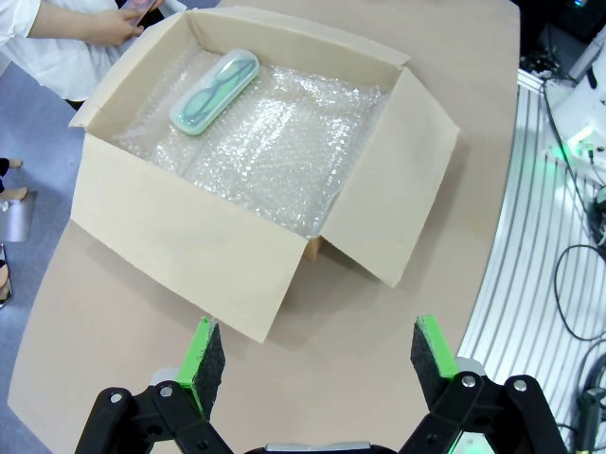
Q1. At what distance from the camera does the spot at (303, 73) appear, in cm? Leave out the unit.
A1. 48

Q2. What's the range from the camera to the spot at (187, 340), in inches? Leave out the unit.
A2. 16

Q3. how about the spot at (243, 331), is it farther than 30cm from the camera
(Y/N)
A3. Y

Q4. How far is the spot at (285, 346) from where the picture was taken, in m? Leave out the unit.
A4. 0.40

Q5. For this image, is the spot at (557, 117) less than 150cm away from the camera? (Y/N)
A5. Y

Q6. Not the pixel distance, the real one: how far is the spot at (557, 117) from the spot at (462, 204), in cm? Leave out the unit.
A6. 48

